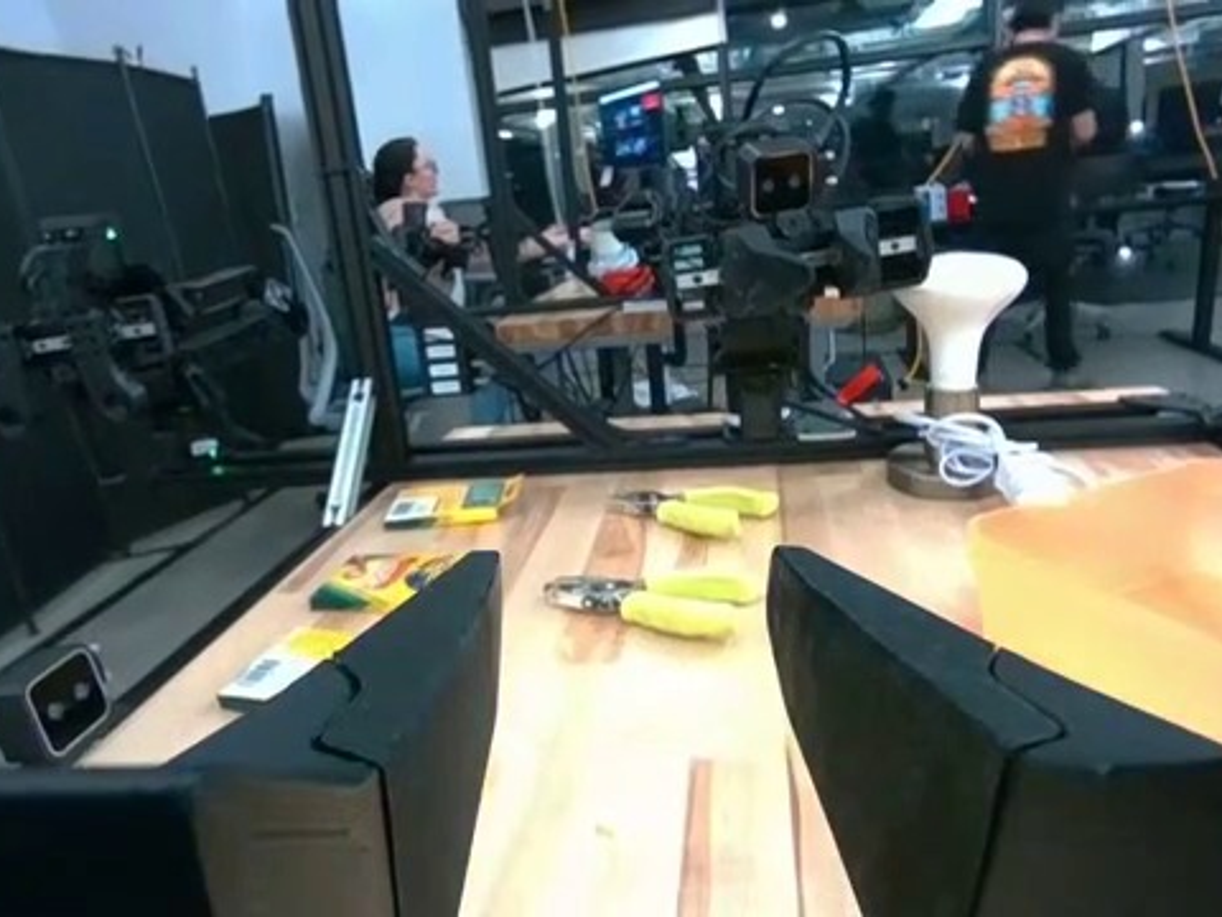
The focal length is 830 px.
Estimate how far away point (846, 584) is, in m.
0.095
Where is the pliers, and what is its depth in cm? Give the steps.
Location: (681, 602)
Edge pixels: (553, 604), (742, 604)
Span in pixels = 742 - 553 = 189 px
Actual span: about 11.9 cm
Depth = focal length * actual span / span in pixels = 830 * 11.9 / 189 = 52.3 cm
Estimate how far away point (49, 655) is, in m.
0.426
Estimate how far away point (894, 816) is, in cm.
7.9
